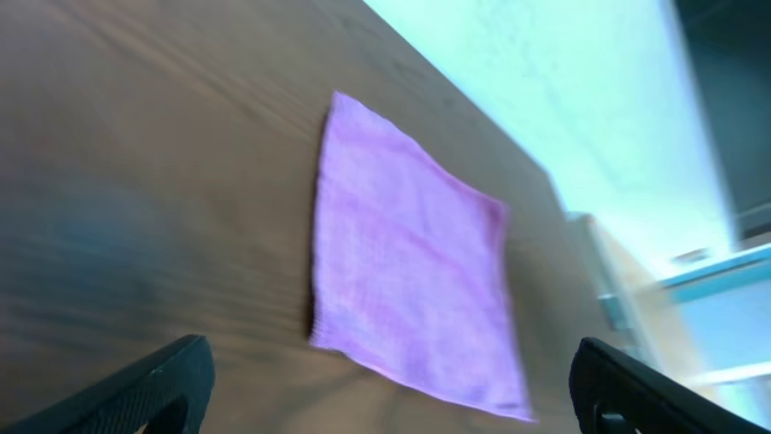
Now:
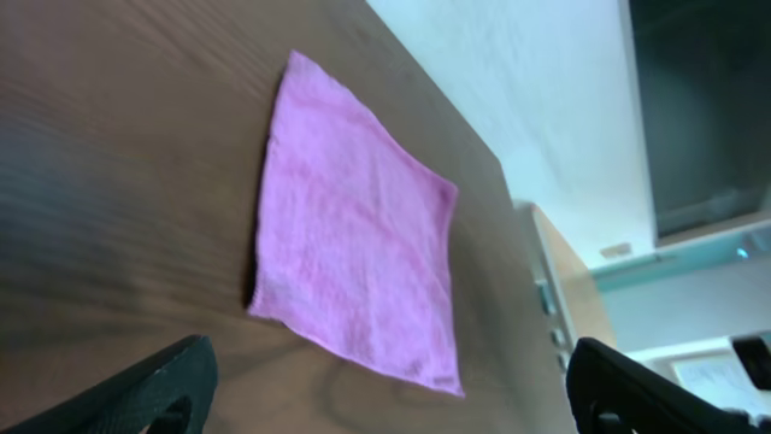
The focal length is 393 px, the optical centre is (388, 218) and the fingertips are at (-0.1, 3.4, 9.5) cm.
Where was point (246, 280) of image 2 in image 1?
[306, 313]
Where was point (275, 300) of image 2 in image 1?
[335, 331]
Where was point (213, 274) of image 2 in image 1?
[276, 309]
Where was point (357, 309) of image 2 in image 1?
[414, 335]
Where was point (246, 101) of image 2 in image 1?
[295, 144]
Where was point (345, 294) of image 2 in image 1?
[401, 322]
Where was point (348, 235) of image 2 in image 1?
[401, 262]
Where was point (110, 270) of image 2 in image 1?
[183, 310]
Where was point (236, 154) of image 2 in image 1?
[289, 194]
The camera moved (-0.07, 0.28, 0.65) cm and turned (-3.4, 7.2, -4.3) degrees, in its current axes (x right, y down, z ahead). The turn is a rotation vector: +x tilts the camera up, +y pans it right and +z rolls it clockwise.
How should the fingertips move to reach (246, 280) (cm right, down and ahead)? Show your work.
Match in image 1: (306, 313)
Lens distortion: small
Without the rotation = (306, 313) rotated by (3.4, -7.2, 4.3) degrees = (248, 283)
Shift in y = 283 - 280 = 3 px, too small to triangulate
Depth ≈ 24.8 cm
Right of the camera = (x - centre x) * depth / focal length = (246 - 388) * 24.8 / 393 = -9.0 cm
Down from the camera = (y - centre y) * depth / focal length = (280 - 218) * 24.8 / 393 = 3.9 cm
From the fingertips = (right, down, depth) - fingertips = (-9.0, 3.9, 24.8) - (-0.1, 3.4, 9.5) = (-8.9, 0.5, 15.3) cm
If I closed now, would that point be between the fingertips? no
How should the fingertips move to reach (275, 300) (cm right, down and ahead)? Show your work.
Match in image 1: (335, 331)
Lens distortion: small
Without the rotation = (335, 331) rotated by (3.4, -7.2, 4.3) degrees = (277, 303)
Shift in y = 303 - 300 = 3 px, too small to triangulate
Depth ≈ 26.0 cm
Right of the camera = (x - centre x) * depth / focal length = (275 - 388) * 26.0 / 393 = -7.5 cm
Down from the camera = (y - centre y) * depth / focal length = (300 - 218) * 26.0 / 393 = 5.4 cm
From the fingertips = (right, down, depth) - fingertips = (-7.5, 5.4, 26.0) - (-0.1, 3.4, 9.5) = (-7.4, 2.0, 16.5) cm
If I closed now, would that point be between the fingertips? no
